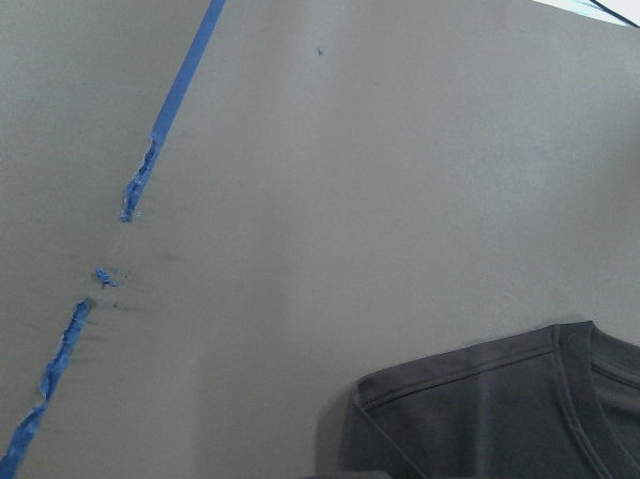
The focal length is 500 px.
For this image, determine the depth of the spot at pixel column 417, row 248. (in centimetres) 30.0 cm
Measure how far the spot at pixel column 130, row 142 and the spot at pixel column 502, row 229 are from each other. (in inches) 9.3 in
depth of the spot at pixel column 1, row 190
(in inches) 11.3 in
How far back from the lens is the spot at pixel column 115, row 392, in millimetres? 254 mm
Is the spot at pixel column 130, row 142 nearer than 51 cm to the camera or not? yep
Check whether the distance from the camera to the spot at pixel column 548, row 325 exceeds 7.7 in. yep
